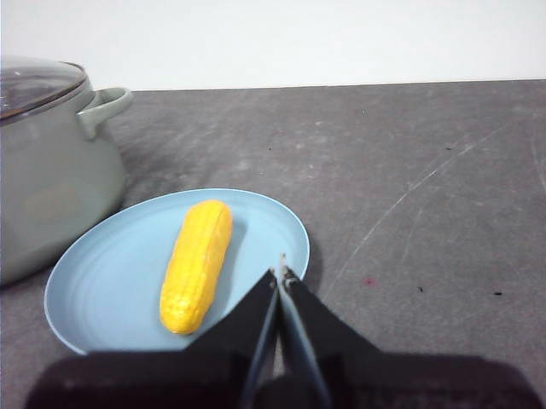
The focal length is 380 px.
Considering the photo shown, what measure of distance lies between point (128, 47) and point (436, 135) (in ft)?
2.032

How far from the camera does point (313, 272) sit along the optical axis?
31.1 cm

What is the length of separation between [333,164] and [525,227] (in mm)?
210

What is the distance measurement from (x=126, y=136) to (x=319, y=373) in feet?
1.965

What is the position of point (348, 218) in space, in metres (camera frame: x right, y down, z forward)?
(0.066, 0.015, 0.370)

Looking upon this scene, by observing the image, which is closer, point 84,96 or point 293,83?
point 84,96

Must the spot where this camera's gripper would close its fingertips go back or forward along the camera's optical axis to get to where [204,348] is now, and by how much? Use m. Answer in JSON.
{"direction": "back", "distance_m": 0.056}

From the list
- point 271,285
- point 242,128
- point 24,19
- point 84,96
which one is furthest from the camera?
point 24,19

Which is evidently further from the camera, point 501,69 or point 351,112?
point 501,69

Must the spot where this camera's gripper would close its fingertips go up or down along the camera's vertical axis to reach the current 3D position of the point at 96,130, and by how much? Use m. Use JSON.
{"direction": "up", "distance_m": 0.089}

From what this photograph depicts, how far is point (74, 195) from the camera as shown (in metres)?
0.323

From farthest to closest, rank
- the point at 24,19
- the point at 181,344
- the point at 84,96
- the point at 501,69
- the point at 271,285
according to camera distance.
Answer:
the point at 24,19 → the point at 501,69 → the point at 84,96 → the point at 181,344 → the point at 271,285

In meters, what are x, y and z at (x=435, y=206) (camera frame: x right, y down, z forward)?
(0.151, 0.003, 0.375)

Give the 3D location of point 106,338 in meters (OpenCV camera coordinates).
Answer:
(-0.118, 0.092, 0.262)

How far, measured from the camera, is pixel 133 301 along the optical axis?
0.956 feet

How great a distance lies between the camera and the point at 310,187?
1.402ft

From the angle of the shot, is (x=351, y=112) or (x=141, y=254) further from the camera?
(x=351, y=112)

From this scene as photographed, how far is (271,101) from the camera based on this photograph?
69.4 cm

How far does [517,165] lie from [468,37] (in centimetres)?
34.2

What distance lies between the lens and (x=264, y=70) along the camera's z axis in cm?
75.8

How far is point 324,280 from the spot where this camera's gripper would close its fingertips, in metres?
0.175

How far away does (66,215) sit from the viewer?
319 mm

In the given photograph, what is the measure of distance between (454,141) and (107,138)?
40.5 centimetres

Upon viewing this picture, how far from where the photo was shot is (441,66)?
2.278ft

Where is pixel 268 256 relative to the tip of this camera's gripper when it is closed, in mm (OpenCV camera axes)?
(-10, 20, 190)

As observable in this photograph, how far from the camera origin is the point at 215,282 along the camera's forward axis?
28.5cm

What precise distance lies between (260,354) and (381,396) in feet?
0.132
